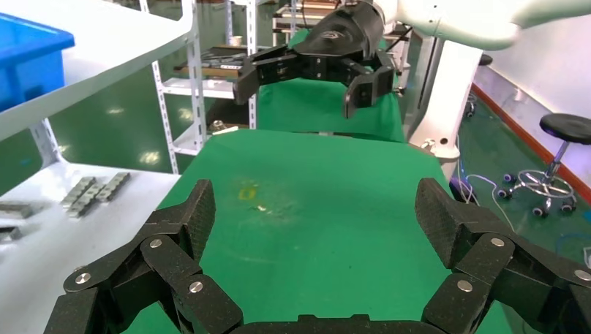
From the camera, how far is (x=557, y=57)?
2.335 metres

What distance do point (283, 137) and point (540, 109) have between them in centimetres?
254.2

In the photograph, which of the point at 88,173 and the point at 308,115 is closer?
the point at 88,173

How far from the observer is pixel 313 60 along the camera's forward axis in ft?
1.032

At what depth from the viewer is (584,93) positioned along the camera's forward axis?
2100 mm

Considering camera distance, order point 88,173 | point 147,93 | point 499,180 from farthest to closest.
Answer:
1. point 147,93
2. point 499,180
3. point 88,173

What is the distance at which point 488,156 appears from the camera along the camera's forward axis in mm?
2412

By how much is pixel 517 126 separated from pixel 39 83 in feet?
10.520

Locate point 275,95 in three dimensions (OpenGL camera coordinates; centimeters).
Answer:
(-7.9, 27.8, -123.3)

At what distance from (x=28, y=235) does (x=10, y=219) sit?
74 mm

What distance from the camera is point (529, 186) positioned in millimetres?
1949

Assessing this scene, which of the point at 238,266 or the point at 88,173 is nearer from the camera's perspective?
the point at 238,266

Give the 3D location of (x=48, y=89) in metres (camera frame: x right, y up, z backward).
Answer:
(-0.270, 0.085, -0.341)

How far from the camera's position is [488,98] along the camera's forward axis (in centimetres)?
313.5

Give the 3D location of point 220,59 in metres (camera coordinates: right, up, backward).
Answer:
(-0.365, 0.522, -1.539)

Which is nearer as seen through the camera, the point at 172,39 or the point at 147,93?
the point at 172,39

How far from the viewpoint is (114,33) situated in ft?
1.737

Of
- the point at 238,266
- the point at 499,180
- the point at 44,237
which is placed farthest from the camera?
the point at 499,180

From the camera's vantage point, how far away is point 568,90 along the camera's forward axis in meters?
2.220

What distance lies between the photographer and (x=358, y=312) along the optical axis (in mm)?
430

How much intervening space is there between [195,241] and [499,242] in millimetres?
108

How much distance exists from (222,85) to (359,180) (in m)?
0.930

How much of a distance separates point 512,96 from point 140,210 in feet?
10.281
